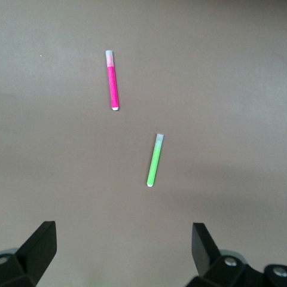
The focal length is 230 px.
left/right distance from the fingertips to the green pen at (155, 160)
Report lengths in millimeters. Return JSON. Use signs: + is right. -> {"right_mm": 48}
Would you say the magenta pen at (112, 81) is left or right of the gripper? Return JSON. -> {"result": "left"}
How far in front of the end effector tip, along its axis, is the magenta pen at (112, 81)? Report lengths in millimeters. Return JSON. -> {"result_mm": 388}
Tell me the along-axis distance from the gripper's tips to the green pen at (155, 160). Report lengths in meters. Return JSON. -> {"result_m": 0.395}
